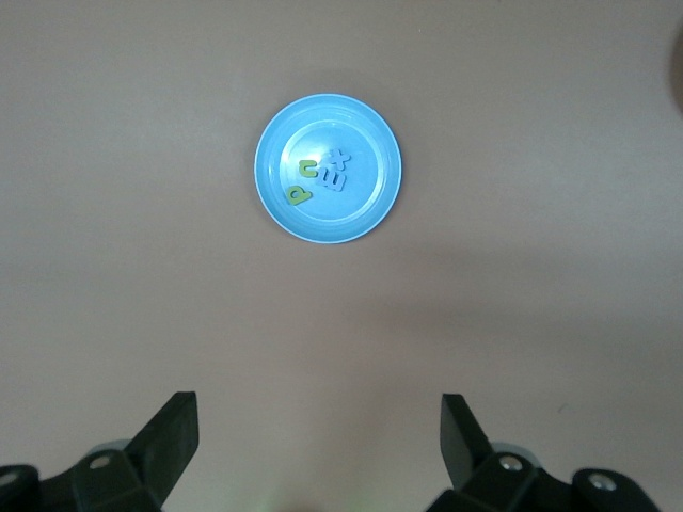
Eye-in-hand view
From the image, the width of the blue plate at pixel (328, 155) is estimated at 7.8 inches.
The image puts the blue plate at pixel (328, 155) at a depth of 22.6 inches.
